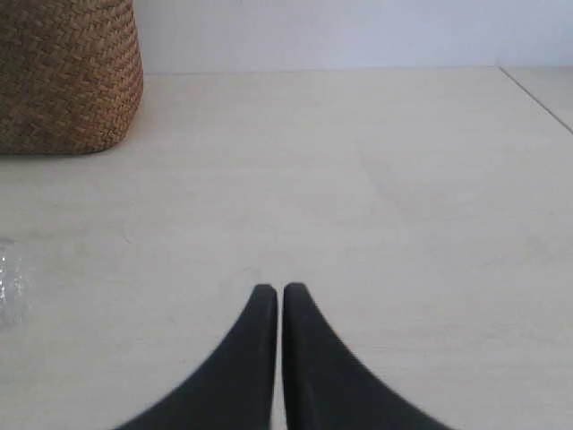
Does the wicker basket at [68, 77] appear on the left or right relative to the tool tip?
Left
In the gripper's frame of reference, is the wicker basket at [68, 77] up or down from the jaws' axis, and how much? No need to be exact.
Up: 3 centimetres
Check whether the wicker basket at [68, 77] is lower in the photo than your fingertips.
No
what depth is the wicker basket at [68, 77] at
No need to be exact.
40 centimetres
